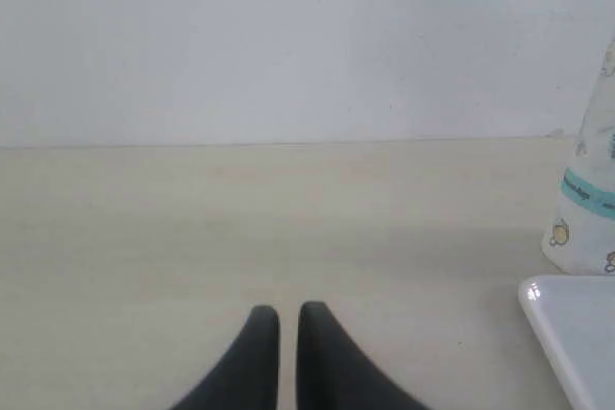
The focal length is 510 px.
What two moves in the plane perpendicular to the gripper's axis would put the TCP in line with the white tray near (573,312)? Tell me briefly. Move 21.2 centimeters to the right and 12.4 centimeters down.
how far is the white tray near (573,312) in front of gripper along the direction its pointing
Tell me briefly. The white tray is 24.0 centimeters ahead.
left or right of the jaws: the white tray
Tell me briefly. I'm going with right.
